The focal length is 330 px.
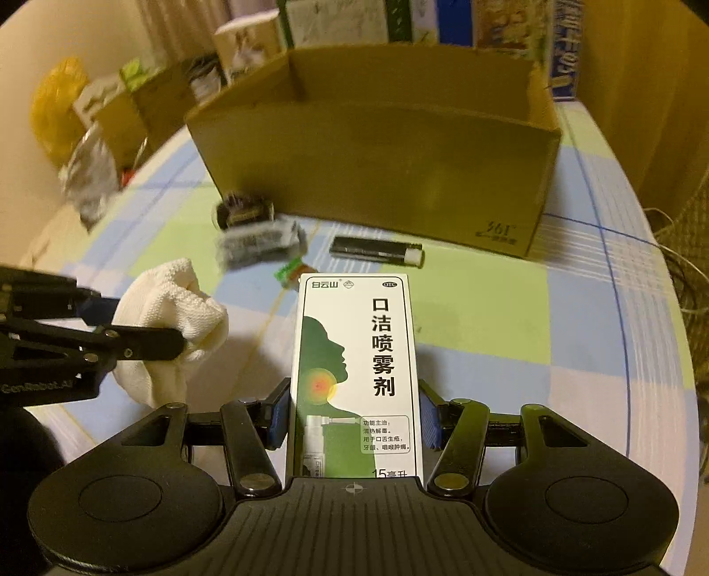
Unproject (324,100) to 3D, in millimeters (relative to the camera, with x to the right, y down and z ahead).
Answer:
(-44, -300, 416)

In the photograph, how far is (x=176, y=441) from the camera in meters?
0.066

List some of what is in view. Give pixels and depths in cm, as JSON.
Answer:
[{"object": "green-and-white spray box", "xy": [355, 368], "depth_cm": 13.0}]

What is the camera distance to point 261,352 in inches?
9.93

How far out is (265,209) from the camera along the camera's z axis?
31.8cm

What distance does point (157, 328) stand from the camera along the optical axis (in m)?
0.158

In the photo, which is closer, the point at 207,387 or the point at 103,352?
the point at 103,352

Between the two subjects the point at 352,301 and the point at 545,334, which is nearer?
the point at 352,301

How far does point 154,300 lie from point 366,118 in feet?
0.607

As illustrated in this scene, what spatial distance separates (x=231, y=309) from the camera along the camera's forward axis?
281 millimetres

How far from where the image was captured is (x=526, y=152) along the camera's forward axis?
0.186 m

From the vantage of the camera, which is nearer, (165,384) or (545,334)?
(165,384)

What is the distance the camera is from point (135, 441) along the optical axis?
6.4cm

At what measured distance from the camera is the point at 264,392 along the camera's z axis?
0.762 feet

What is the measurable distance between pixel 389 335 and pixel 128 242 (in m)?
0.411

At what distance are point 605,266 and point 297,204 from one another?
316mm

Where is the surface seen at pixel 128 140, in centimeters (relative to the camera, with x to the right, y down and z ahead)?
(-87.1, -63.9, 94.2)

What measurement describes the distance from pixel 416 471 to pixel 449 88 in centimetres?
41.5
